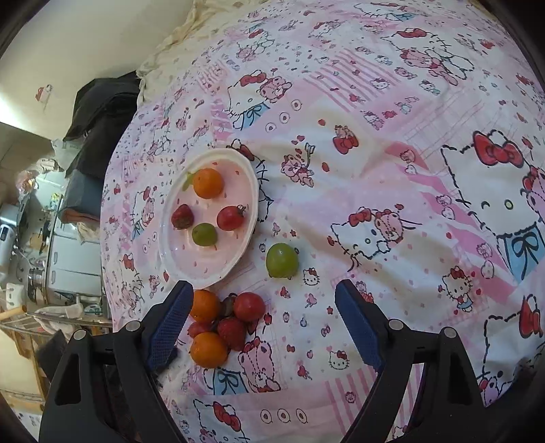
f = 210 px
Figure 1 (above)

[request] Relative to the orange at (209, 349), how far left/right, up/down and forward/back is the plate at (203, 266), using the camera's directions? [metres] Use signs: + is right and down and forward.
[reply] [-0.024, -0.077, 0.085]
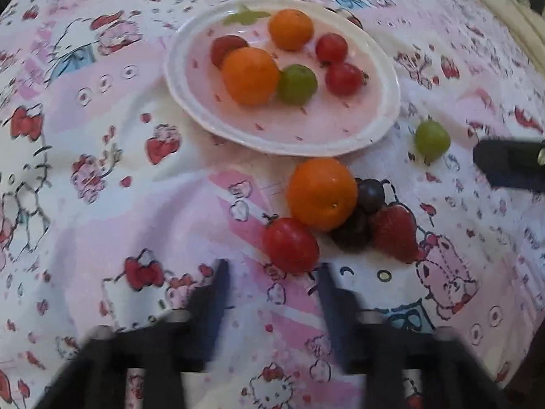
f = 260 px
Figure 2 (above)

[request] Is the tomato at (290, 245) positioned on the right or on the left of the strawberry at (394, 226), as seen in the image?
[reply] left
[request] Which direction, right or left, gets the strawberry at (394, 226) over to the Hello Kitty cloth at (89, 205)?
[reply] left
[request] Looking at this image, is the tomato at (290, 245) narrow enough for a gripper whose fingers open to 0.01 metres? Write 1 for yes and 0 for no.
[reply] 0
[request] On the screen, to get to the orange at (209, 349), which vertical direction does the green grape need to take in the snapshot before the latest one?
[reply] down
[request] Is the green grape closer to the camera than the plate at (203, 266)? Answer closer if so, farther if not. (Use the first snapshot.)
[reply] closer
